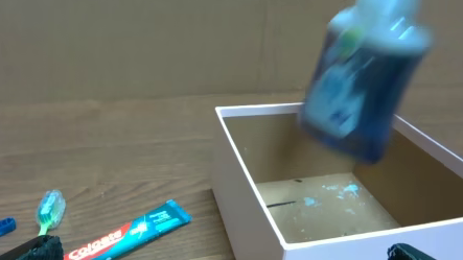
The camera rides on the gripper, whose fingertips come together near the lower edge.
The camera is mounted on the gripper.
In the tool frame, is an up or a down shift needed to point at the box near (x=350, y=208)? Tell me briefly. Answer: Go down.
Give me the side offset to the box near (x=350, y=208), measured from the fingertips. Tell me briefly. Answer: 14.2 cm to the right, approximately.
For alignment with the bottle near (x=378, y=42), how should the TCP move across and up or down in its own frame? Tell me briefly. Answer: It's 10.7 cm to the right and 2.8 cm up.
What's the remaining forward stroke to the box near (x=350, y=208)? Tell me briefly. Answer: 23.0 cm ahead.
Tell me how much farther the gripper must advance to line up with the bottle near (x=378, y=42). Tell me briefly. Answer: About 16.4 cm, forward only.
